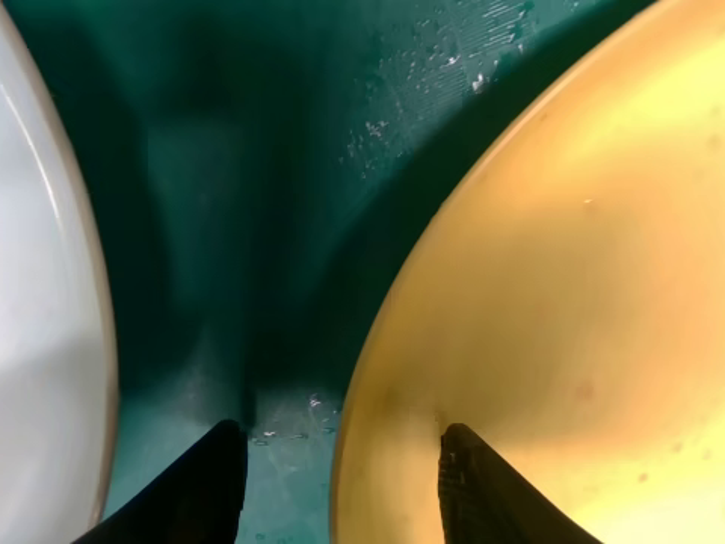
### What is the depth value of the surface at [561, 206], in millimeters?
About 83 mm.

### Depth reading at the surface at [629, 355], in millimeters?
About 92 mm.

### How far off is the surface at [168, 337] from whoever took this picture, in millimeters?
About 92 mm.

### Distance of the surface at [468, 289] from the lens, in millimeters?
About 86 mm.

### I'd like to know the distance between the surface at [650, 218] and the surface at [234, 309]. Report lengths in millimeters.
About 75 mm.

